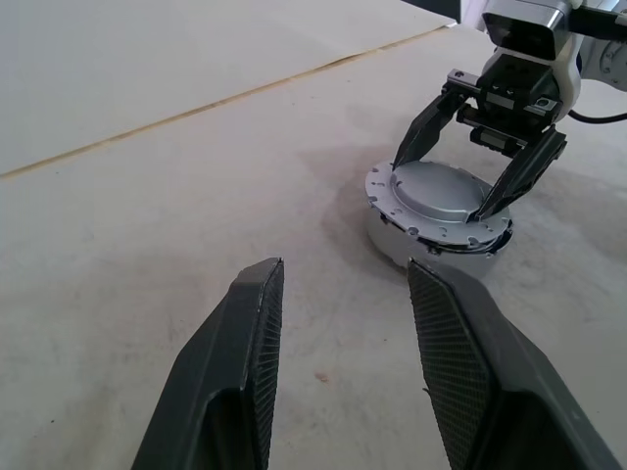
[INFO] the spot at (315, 170) z-depth (mm): 308
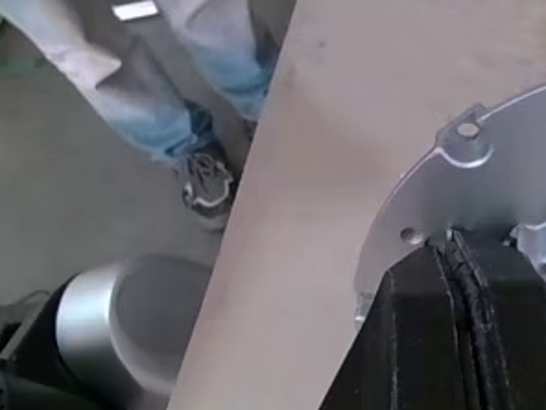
[INFO] the spot at (83, 383) z-depth (mm): 364
